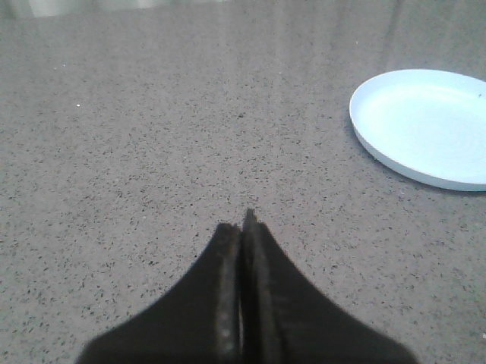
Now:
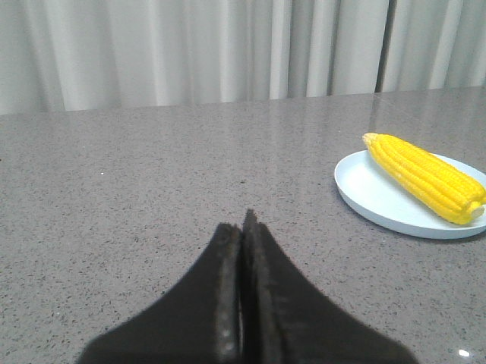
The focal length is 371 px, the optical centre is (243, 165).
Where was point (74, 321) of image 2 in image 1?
[52, 299]
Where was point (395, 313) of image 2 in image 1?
[412, 287]
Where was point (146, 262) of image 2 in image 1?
[131, 223]
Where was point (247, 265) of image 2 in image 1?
on the gripper
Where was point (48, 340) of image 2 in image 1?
[25, 323]
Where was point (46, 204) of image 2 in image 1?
[16, 147]
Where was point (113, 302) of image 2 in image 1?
[95, 276]
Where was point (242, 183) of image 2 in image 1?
[241, 117]
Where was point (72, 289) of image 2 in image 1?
[49, 258]
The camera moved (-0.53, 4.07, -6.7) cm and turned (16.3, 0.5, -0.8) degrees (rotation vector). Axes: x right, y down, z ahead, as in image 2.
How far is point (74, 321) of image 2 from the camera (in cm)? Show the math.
In image 1: (52, 299)
Lens distortion: small
Corrected for the turn = (52, 299) rotated by (-16.3, -0.5, 0.8) degrees = (13, 434)
Parallax in y = 434 - 321 = 113 px
Pixels from centre = 434 - 165 = 269 px
Depth = (focal length * move down - pixels from centre * move ahead) / parallax = (371 * 4.07 - 269 * (-6.7)) / 113 = (1509.97 - (-1802.3)) / 113 = 3312.27 / 113 = 29.3 cm
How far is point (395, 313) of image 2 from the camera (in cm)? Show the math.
In image 1: (412, 287)
Lens distortion: small
Corrected for the turn = (412, 287) rotated by (-16.3, -0.5, 0.8) degrees = (431, 422)
Parallax in y = 422 - 313 = 109 px
Pixels from centre = 422 - 165 = 257 px
Depth = (focal length * move down - pixels from centre * move ahead) / parallax = (371 * 4.07 - 257 * (-6.7)) / 109 = (1509.97 - (-1721.9)) / 109 = 3231.87 / 109 = 29.7 cm
